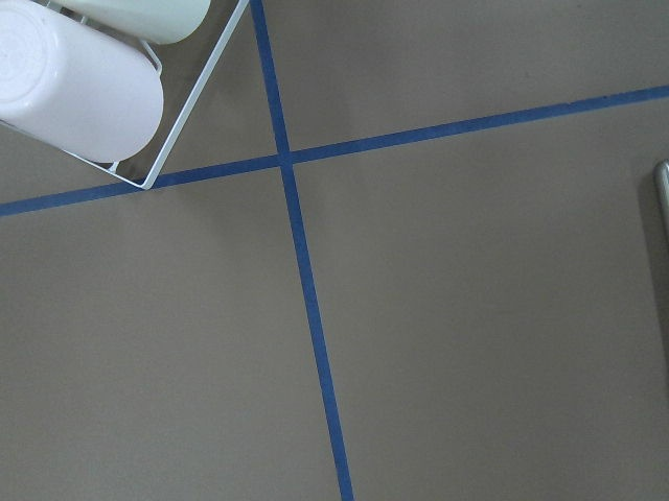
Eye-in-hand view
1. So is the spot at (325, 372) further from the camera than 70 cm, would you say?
no
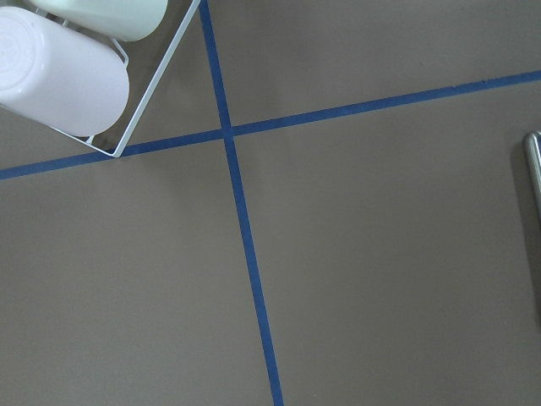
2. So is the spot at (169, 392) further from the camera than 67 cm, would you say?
no
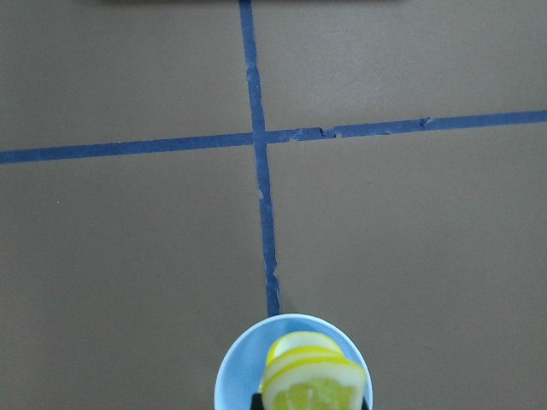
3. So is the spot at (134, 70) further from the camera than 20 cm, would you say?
yes
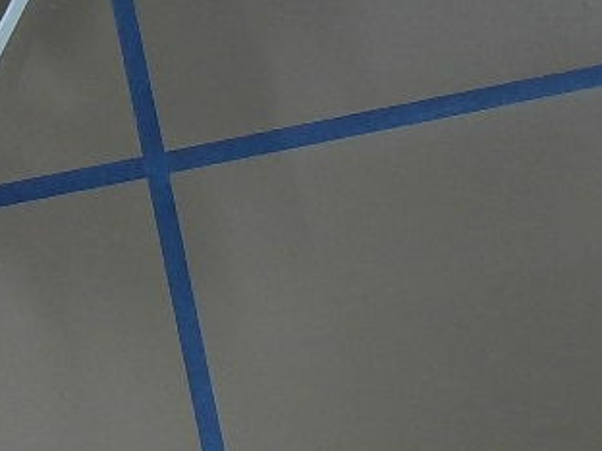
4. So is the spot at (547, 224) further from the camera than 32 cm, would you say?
yes
